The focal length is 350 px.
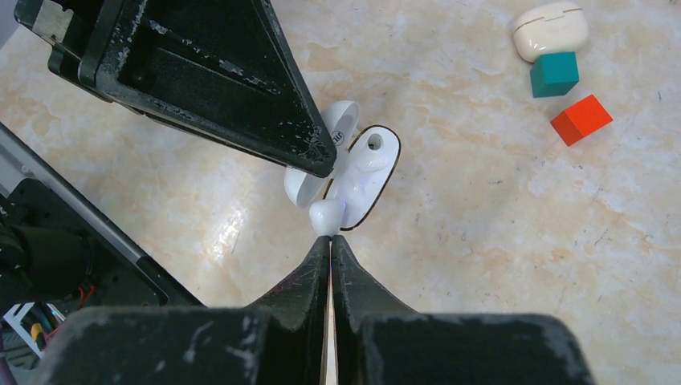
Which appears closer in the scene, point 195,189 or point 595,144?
point 595,144

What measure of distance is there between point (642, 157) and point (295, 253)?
28.7 centimetres

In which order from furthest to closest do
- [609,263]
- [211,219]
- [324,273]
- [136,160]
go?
[136,160] > [211,219] > [609,263] > [324,273]

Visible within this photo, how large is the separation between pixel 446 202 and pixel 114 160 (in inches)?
12.54

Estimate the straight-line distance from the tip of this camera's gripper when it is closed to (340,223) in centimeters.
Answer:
1.1

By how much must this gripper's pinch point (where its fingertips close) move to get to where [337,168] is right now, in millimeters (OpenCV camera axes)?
(3, -33, 9)

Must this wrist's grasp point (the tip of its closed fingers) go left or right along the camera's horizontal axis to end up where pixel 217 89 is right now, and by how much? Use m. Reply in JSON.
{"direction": "left", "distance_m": 0.040}

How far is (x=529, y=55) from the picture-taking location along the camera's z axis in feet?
0.93

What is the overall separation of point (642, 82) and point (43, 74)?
0.58 m

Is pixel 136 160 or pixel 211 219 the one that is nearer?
pixel 211 219

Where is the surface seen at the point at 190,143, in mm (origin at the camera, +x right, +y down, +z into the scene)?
(-143, -49, 331)

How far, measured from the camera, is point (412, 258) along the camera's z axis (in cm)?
28.2

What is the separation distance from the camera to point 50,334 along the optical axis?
287 millimetres

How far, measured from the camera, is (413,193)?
29.1cm

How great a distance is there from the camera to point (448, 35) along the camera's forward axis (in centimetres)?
30.9

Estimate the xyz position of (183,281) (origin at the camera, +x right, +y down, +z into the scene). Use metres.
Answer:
(-0.141, 0.078, 0.309)

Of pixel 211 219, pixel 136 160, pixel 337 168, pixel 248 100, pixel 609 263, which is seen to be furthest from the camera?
pixel 136 160

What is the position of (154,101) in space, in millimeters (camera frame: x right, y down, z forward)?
(-59, -29, 109)

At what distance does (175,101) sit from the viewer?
116mm

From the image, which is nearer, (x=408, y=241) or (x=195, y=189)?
(x=408, y=241)

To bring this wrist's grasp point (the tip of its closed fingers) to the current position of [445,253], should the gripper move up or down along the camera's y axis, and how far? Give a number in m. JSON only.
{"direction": "down", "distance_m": 0.027}

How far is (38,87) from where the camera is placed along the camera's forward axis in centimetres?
37.0

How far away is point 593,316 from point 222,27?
30.5 centimetres

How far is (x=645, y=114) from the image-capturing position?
273 millimetres

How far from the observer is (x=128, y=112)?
0.35 meters

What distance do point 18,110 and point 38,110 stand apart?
0.083 feet

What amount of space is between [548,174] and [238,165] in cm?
26.5
